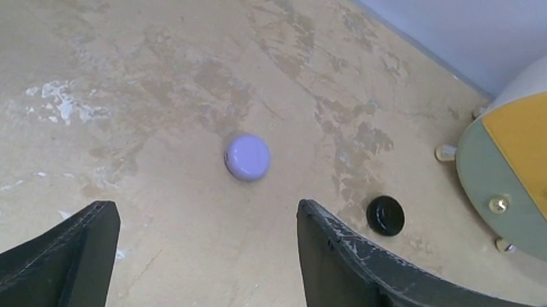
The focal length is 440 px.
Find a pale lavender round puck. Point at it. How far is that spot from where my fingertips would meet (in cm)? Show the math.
Where the fingertips would meet: at (204, 210), depth ≈ 14.8 cm
Pale lavender round puck: at (247, 155), depth ≈ 45.6 cm
Forward = object depth - fingertip depth = 45.6 - 14.8 = 30.8 cm
Right of the fingertips ≈ 2.7 cm
Down from the fingertips ≈ -0.6 cm
Total distance = √(forward² + right² + down²) = √(30.8² + 2.7² + (-0.6)²) = 30.9 cm
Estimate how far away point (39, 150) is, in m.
0.390
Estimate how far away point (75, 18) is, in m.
0.444
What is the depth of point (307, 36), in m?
0.573
